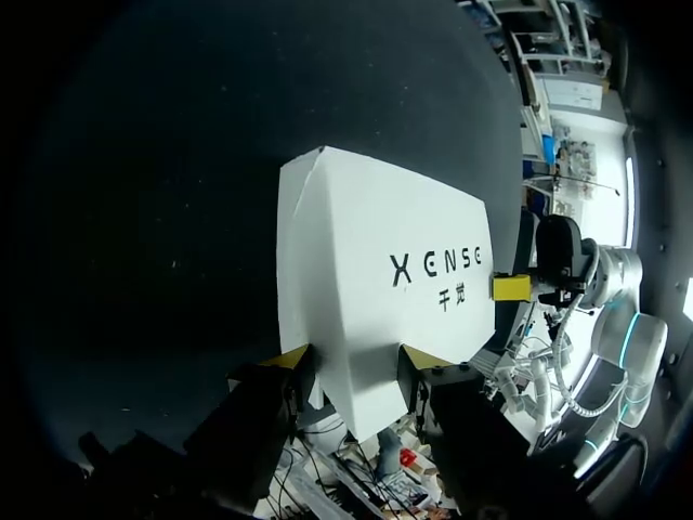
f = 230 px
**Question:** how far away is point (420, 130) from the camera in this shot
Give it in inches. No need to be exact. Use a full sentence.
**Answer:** The depth of point (420, 130) is 7 inches.

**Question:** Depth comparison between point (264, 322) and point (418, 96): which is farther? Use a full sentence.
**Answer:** Given point (264, 322) and point (418, 96), the farther one from the lens is point (418, 96).

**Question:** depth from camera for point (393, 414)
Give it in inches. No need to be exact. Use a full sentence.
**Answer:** The camera is separated from point (393, 414) by 5 inches.

